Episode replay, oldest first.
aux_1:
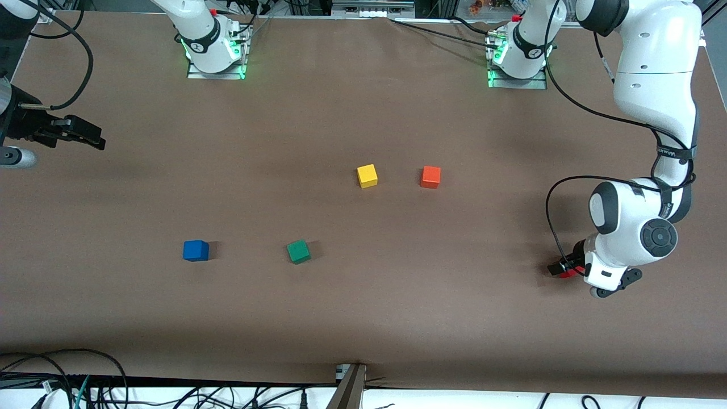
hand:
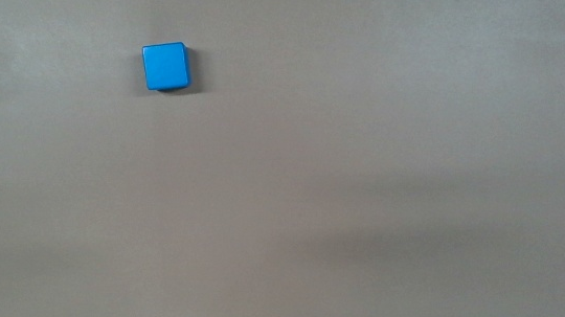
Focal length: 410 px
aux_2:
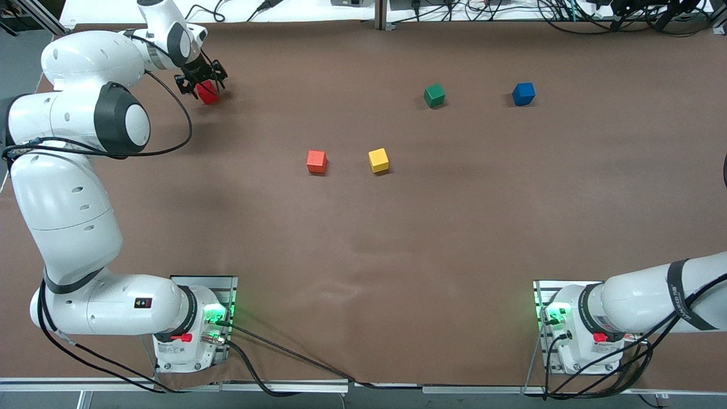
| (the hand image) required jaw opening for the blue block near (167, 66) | 53 millimeters. |
